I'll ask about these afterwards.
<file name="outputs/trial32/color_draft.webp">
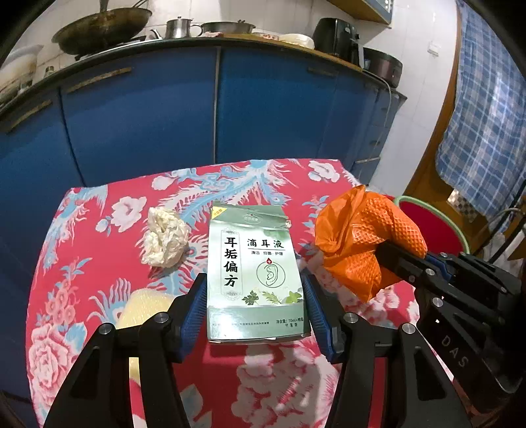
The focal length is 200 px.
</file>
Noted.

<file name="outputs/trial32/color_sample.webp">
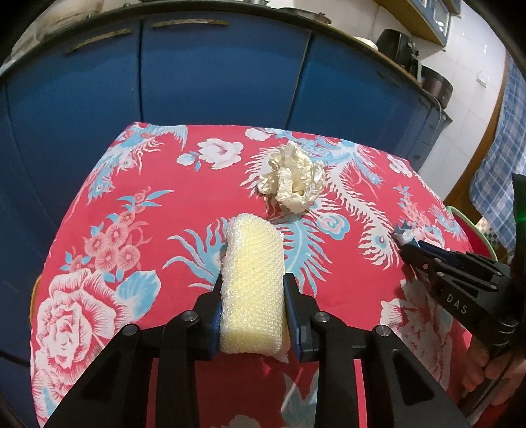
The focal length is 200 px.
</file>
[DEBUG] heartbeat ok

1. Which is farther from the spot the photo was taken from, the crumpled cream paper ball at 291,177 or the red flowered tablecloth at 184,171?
The red flowered tablecloth
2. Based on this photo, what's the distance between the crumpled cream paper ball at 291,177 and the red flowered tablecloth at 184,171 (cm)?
11.6 cm
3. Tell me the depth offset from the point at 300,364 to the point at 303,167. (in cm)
5.8 cm
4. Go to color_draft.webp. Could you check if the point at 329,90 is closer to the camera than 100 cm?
Yes
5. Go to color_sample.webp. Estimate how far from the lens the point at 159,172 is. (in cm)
19.6 cm
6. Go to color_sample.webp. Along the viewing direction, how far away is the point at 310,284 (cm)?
13.8 cm
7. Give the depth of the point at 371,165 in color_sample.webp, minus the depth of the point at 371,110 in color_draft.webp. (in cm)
-50.5 cm
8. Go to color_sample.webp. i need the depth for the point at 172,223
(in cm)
15.6 cm
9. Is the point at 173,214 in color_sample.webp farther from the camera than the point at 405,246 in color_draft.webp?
Yes
